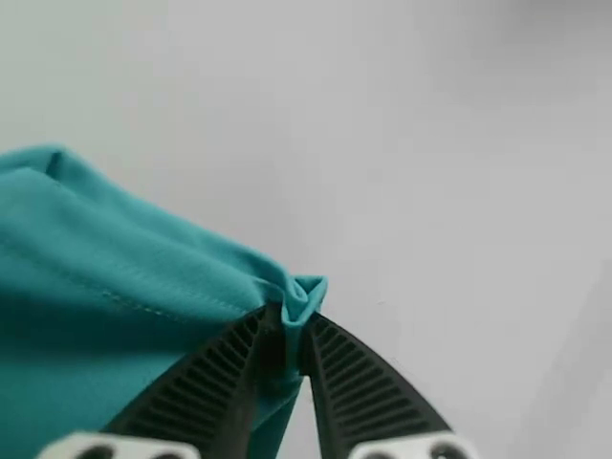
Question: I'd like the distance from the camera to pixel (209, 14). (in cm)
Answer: 25.3 centimetres

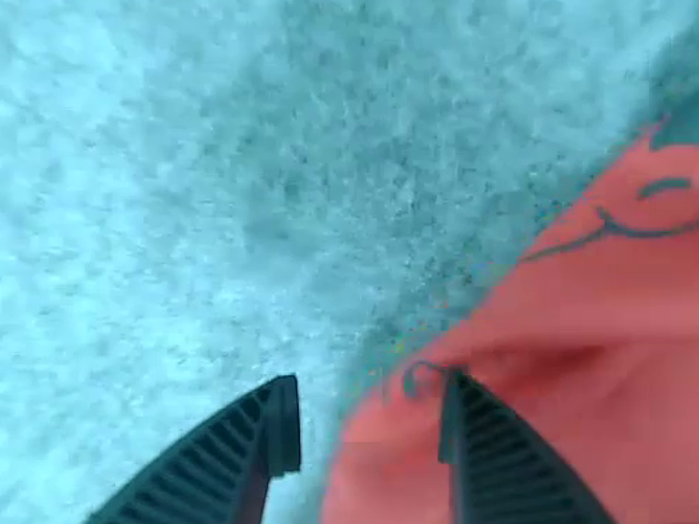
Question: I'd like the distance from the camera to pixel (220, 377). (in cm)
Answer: 17.0 centimetres

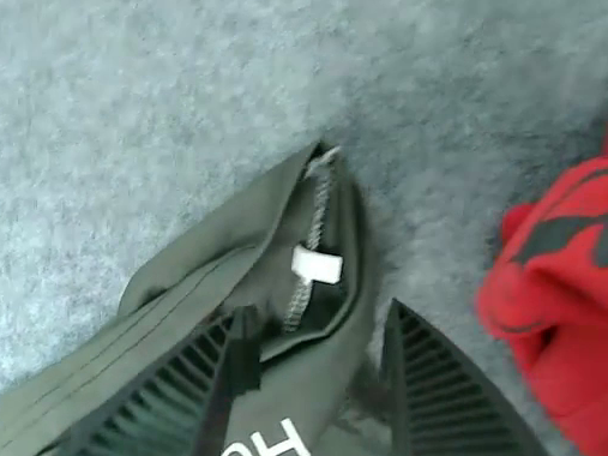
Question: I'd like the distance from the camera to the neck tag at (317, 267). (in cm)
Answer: 20.4 centimetres

